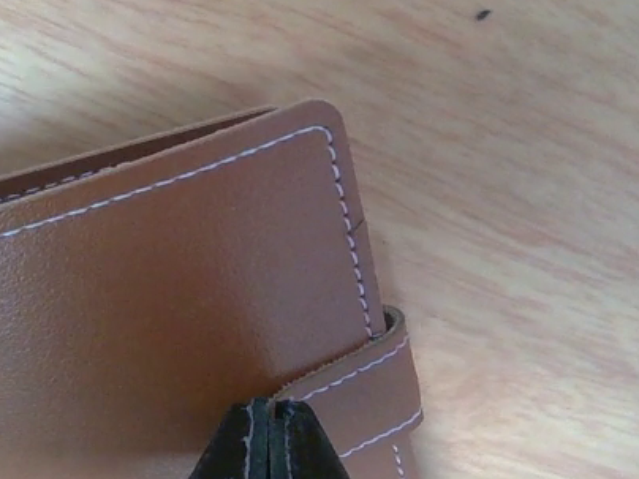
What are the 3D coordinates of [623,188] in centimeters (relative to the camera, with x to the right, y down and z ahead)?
(6.0, -1.0, 12.7)

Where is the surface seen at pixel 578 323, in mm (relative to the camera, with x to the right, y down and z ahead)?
(54, 18, 136)

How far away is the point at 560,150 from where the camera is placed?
12.2 cm

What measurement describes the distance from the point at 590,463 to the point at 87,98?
13.5cm

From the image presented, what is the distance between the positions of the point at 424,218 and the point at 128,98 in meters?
0.060

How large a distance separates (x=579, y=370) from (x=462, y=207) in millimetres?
48

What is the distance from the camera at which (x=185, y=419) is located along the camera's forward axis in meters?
0.094

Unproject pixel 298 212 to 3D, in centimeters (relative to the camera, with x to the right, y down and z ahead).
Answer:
(-0.3, -0.4, 9.0)

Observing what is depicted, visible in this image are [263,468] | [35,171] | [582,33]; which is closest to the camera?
[263,468]

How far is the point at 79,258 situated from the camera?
0.080m

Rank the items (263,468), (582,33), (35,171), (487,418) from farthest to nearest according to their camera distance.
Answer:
(487,418)
(582,33)
(35,171)
(263,468)

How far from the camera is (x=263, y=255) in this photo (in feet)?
0.293

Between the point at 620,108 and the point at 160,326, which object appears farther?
the point at 620,108

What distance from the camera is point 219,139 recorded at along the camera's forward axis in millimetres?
82

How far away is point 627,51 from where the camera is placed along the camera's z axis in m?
0.118

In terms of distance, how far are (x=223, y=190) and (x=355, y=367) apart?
0.125 feet

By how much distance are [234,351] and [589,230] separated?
0.256 ft

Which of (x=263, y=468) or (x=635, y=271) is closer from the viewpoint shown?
(x=263, y=468)

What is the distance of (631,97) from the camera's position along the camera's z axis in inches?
4.76

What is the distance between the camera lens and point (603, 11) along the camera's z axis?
4.51 inches

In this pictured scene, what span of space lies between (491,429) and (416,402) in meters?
0.036

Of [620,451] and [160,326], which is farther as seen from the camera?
[620,451]

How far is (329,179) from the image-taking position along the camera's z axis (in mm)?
91
